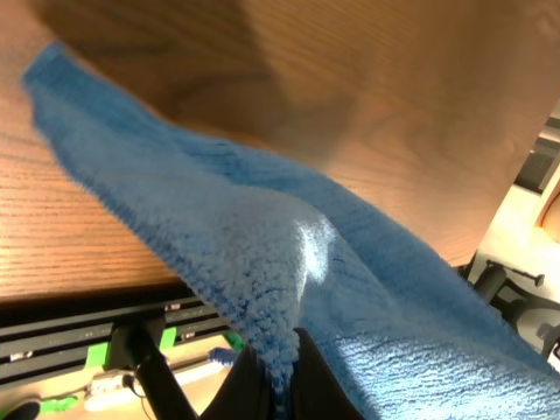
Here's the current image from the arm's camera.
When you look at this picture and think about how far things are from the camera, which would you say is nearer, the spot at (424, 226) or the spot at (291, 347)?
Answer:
spot at (291, 347)
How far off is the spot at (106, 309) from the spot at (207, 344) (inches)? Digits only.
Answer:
5.4
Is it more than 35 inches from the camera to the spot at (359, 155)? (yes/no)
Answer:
no
